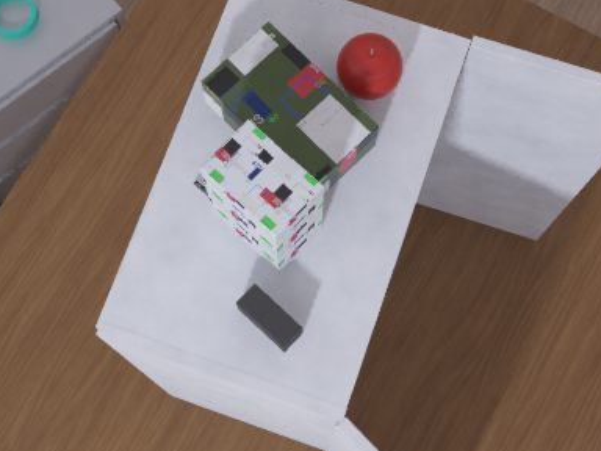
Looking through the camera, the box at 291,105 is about 1087 millimeters away.
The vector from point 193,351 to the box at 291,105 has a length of 274 millimeters.
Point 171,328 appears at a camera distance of 1091 millimeters.
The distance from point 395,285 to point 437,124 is 633 millimeters.
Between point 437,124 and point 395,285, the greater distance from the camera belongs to point 395,285.
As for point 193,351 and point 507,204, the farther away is point 507,204.
